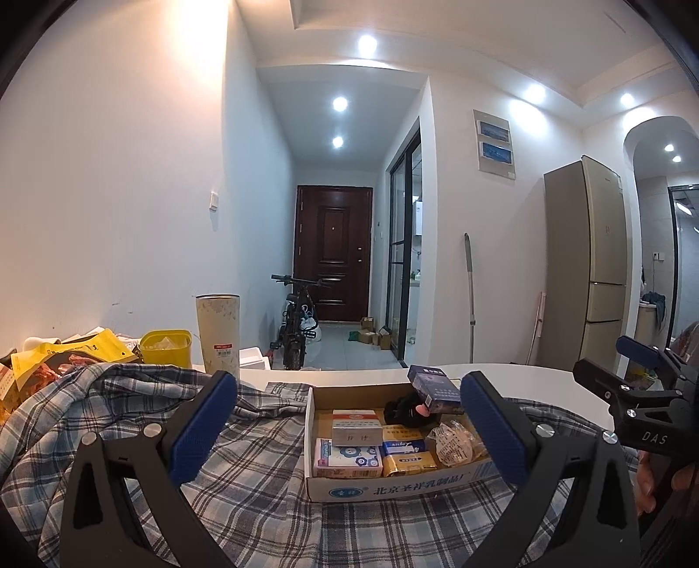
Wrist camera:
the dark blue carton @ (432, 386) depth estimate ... 30.8 centimeters
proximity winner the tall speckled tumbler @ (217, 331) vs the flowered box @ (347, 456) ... The flowered box
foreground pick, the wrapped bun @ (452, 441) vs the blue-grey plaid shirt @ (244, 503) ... The blue-grey plaid shirt
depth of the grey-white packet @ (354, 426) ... 26.5 centimeters
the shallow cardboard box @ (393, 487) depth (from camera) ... 20.3 centimeters
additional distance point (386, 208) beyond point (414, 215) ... 82.1 centimeters
